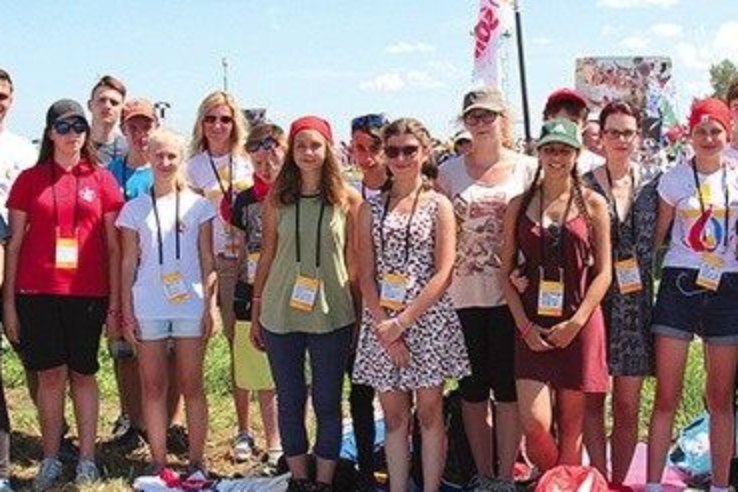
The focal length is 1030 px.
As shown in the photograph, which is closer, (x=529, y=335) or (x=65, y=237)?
(x=529, y=335)

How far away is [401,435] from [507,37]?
475cm

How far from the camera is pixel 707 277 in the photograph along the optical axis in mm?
4380

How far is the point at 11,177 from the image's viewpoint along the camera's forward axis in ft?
19.0

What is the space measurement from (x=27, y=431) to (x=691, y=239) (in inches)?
172

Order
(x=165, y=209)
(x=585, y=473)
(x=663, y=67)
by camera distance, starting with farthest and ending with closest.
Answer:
(x=663, y=67), (x=165, y=209), (x=585, y=473)

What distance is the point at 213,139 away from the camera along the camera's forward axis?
577 cm

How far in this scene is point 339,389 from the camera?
496 centimetres

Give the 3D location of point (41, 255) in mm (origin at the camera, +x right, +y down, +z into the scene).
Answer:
(-1645, 43, 5352)

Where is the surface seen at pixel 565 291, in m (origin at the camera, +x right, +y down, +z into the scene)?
(0.85, 0.20, 4.44)

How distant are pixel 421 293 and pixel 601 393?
944mm

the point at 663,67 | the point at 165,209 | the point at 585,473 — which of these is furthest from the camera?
the point at 663,67

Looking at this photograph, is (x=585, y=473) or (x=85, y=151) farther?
(x=85, y=151)

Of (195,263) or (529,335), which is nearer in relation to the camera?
(529,335)

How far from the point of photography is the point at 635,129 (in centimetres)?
456

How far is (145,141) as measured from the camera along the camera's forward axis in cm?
580

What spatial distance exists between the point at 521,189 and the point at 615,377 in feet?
3.21

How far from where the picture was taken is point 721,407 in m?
4.56

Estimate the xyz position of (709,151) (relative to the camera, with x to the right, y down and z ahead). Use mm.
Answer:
(1497, -418, 4445)

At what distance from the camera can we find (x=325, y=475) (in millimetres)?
5098

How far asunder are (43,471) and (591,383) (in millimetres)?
2977

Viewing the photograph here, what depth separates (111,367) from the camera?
7.91 metres

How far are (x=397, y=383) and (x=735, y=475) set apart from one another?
1.82 m
